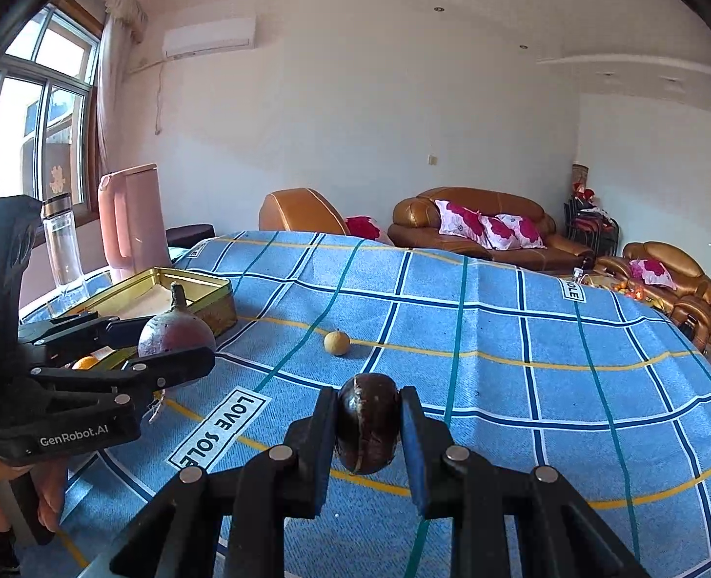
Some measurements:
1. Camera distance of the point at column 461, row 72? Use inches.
93.7 inches
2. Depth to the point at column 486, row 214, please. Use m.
2.648 meters
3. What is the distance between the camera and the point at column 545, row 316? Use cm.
29.9 centimeters
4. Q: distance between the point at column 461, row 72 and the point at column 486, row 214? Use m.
1.581 meters
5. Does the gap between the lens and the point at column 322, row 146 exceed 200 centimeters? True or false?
true
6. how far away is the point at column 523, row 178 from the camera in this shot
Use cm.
302.9 centimeters
